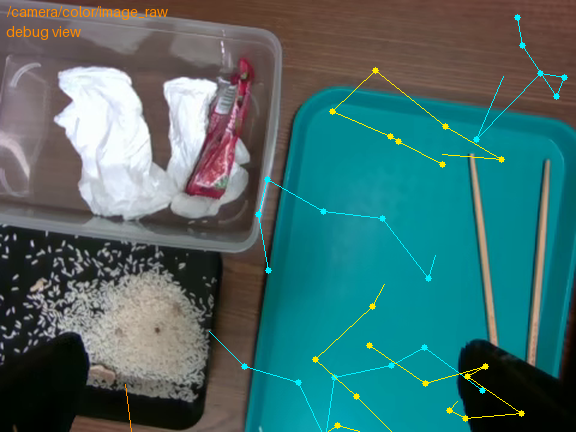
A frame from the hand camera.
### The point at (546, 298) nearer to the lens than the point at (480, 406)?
No.

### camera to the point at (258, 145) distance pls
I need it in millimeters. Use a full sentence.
The point at (258, 145) has a depth from the camera of 397 mm.

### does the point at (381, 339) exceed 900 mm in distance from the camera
No.

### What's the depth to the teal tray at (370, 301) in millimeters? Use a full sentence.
The distance between the lens and the teal tray at (370, 301) is 406 mm.

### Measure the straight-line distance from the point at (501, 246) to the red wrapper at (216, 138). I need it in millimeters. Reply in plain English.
Straight-line distance, the point at (501, 246) to the red wrapper at (216, 138): 308 mm.

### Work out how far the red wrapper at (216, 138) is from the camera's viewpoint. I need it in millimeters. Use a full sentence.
Along the camera's viewing axis, the red wrapper at (216, 138) is 366 mm out.

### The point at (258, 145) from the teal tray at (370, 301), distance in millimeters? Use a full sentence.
The 3D distance between the point at (258, 145) and the teal tray at (370, 301) comes to 197 mm.

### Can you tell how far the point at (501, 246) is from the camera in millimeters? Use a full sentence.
Measured from the camera, the point at (501, 246) is 407 mm away.

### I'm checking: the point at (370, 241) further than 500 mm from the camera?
No.

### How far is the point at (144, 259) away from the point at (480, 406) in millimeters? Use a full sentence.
The vector from the point at (144, 259) to the point at (480, 406) has a length of 366 mm.

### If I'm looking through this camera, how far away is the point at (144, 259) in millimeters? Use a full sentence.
The estimated depth of the point at (144, 259) from the camera is 400 mm.

